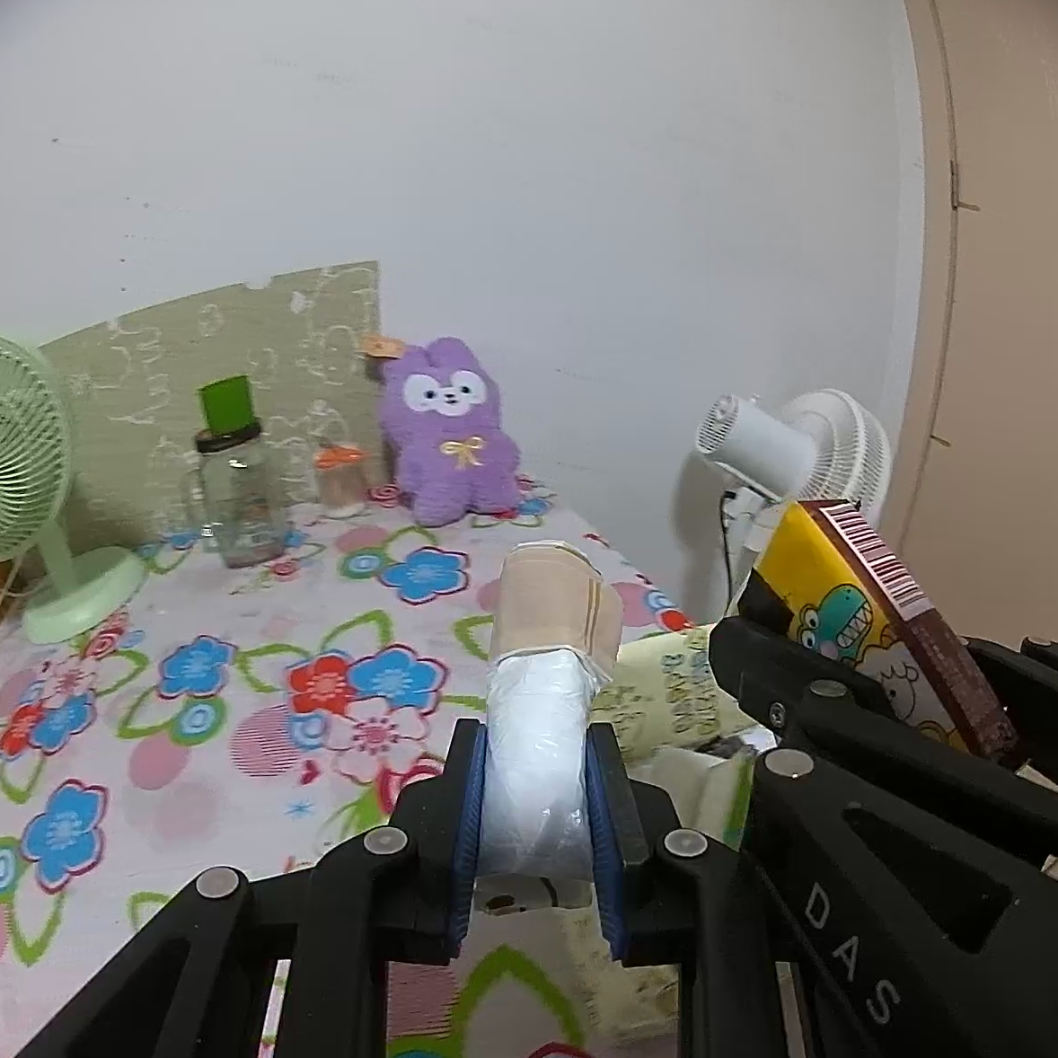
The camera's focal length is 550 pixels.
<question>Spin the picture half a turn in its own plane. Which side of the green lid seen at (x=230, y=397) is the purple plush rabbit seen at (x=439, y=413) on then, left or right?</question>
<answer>Left</answer>
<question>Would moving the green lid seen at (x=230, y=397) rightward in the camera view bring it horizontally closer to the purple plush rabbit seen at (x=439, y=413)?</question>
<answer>Yes</answer>
